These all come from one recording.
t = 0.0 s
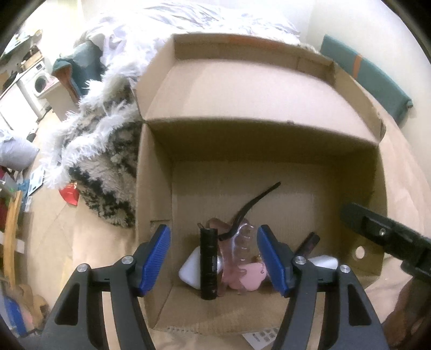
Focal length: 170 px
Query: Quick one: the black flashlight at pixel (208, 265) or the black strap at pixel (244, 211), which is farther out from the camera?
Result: black strap
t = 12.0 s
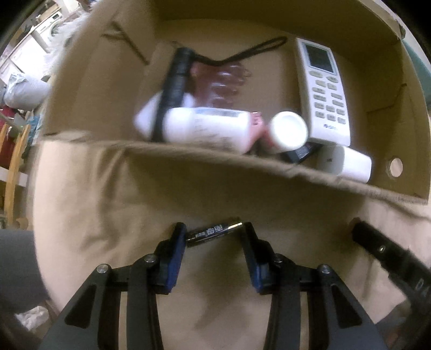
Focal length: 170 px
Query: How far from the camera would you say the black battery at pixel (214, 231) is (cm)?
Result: 11.2
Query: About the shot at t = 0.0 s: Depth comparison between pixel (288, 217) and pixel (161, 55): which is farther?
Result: pixel (288, 217)
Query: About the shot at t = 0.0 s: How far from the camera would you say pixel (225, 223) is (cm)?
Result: 20.3
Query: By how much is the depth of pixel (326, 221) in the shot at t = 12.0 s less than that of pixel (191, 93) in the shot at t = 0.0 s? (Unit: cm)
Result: 2.8
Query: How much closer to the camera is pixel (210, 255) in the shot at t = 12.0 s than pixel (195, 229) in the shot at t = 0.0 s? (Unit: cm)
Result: 9.4
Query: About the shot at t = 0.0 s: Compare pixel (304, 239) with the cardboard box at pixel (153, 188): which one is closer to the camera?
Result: cardboard box at pixel (153, 188)
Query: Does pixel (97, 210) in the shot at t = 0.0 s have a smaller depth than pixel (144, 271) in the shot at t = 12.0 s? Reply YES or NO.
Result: NO
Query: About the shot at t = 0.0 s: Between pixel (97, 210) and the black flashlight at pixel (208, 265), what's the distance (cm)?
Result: 18.9
